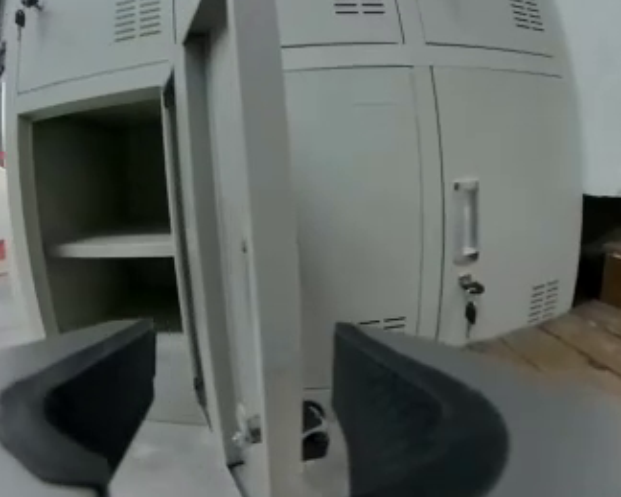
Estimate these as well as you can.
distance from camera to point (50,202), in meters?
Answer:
0.341 meters
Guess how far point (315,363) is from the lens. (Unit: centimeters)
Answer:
40.1 centimeters
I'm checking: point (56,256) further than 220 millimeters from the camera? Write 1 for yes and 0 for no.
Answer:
1
